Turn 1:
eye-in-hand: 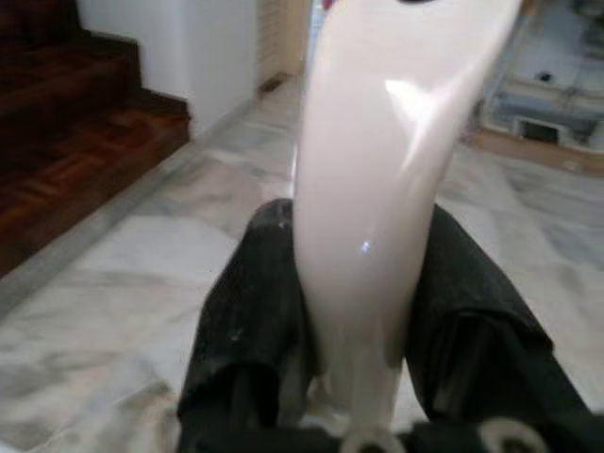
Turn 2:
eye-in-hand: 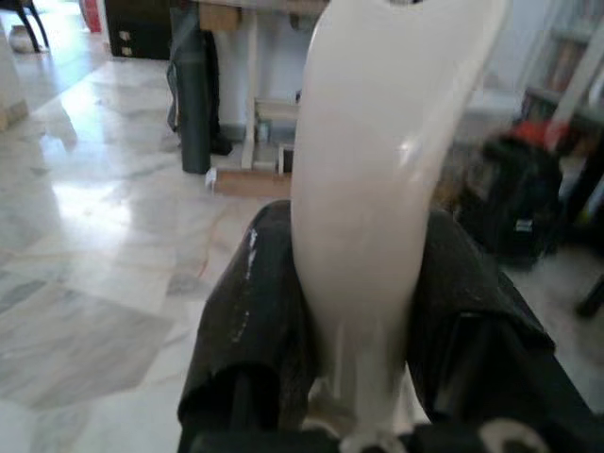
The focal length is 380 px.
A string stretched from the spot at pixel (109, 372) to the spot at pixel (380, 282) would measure 39 inches.
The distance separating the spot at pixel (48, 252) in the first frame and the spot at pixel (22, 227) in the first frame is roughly 4 inches.
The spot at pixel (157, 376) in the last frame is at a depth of 34 inches.
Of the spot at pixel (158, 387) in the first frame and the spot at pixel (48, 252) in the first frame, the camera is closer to the spot at pixel (158, 387) in the first frame.
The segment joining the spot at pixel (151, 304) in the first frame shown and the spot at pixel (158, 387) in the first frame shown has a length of 8 inches.
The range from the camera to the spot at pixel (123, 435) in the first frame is 30 inches.
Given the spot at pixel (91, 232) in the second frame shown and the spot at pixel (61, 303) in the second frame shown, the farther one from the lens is the spot at pixel (91, 232) in the second frame shown.
